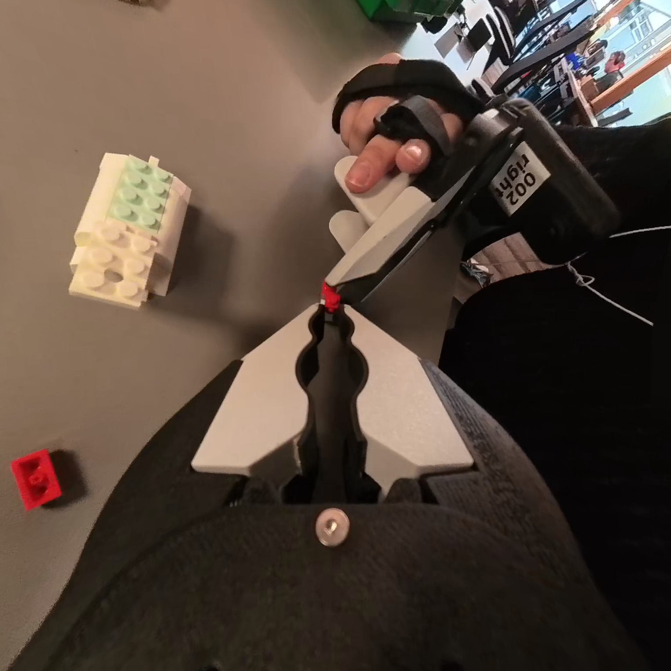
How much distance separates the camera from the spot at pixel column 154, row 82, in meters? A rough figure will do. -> 0.16 m
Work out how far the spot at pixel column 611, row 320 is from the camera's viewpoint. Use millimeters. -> 216 mm
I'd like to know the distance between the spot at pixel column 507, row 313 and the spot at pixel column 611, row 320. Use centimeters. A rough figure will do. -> 7 cm
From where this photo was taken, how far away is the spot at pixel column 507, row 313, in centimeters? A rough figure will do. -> 27 cm
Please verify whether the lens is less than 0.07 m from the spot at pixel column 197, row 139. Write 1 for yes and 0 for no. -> 0
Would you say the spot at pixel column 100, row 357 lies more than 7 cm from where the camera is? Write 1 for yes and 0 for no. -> 1
